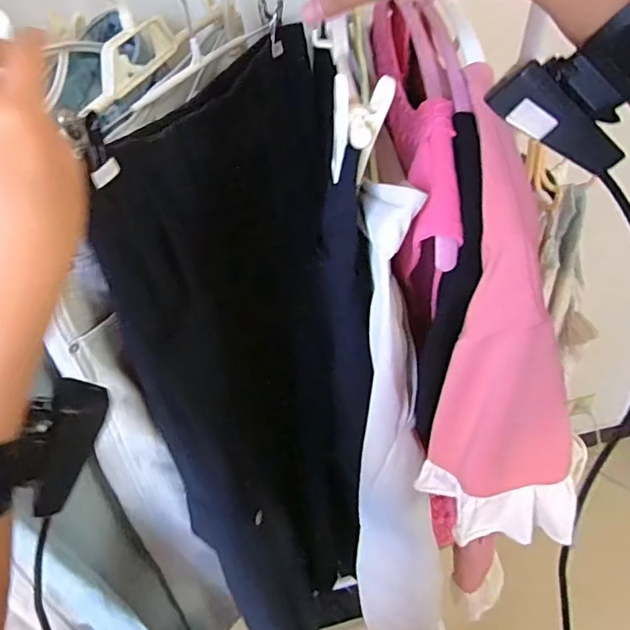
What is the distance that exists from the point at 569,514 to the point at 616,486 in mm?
1402

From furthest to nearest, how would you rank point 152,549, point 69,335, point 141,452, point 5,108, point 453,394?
1. point 152,549
2. point 141,452
3. point 453,394
4. point 69,335
5. point 5,108

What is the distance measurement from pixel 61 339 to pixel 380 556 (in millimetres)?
485

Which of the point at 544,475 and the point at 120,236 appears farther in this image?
the point at 544,475

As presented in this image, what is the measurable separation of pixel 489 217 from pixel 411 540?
1.308ft

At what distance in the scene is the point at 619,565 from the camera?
1614mm

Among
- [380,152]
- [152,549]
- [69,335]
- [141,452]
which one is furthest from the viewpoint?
[152,549]

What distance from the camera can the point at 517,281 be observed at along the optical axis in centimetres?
31.4

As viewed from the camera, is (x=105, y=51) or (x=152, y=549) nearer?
(x=105, y=51)

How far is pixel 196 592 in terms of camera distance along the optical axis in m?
0.75

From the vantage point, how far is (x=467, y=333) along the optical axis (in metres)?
0.35

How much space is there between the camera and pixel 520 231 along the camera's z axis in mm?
302

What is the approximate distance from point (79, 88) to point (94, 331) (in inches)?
8.93

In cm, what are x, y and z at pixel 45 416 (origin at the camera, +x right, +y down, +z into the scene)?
(-14.2, 5.2, 25.1)

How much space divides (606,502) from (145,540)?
1469mm

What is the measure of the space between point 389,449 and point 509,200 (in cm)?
24.4

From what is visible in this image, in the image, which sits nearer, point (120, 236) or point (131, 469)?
point (120, 236)

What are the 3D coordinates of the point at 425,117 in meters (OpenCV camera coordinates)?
(0.072, -0.132, 0.318)

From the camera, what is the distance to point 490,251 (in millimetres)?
312

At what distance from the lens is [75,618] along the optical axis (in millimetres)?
564

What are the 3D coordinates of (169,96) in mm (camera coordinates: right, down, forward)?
(-130, -197, 405)

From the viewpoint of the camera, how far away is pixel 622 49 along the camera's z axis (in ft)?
0.71

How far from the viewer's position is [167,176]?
357 mm
